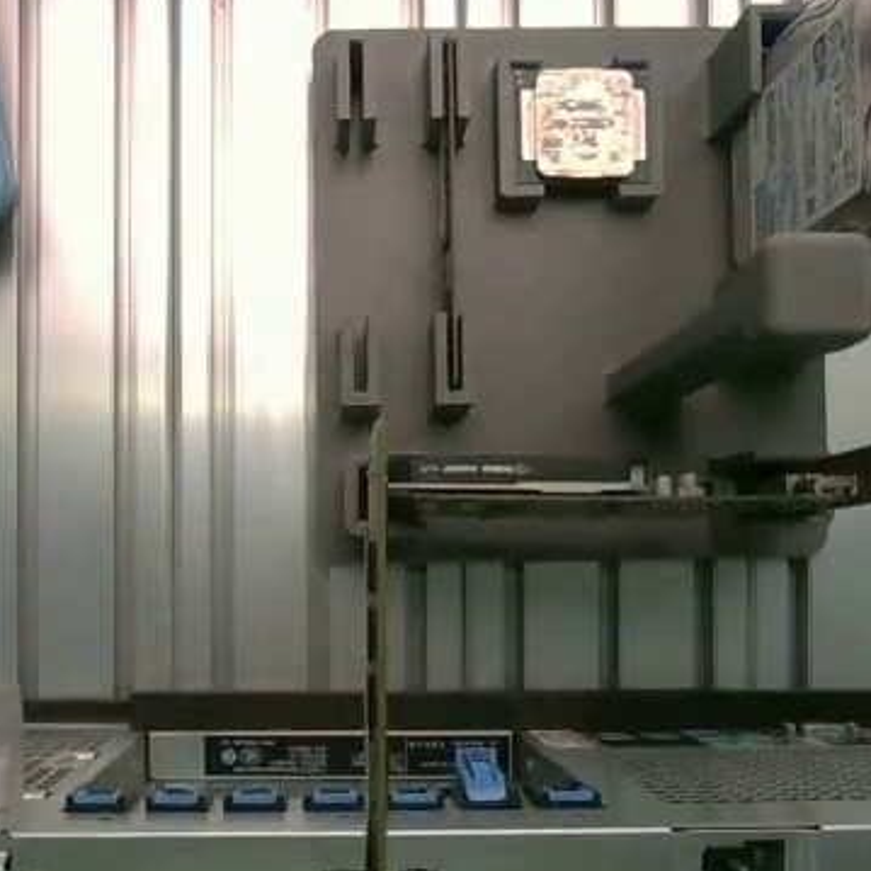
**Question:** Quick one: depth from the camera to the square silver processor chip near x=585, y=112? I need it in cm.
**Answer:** 37.3 cm

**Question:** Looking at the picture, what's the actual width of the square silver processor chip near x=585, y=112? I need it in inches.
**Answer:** 1.9 in

